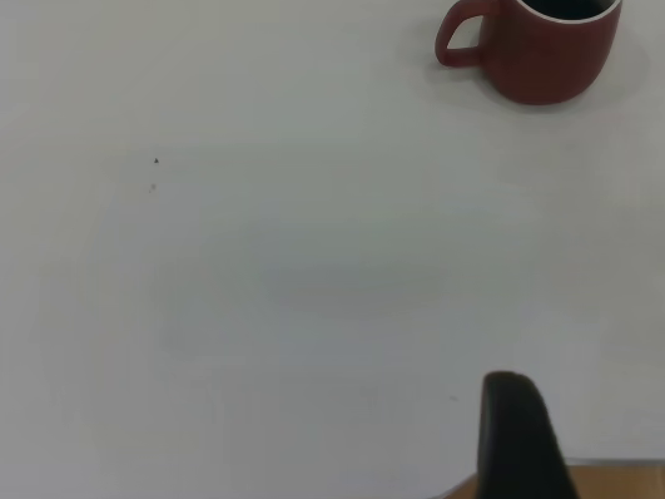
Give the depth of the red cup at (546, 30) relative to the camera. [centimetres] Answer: 49.5 centimetres
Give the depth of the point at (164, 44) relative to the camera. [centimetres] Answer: 61.2 centimetres
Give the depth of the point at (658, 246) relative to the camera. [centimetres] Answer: 51.4 centimetres
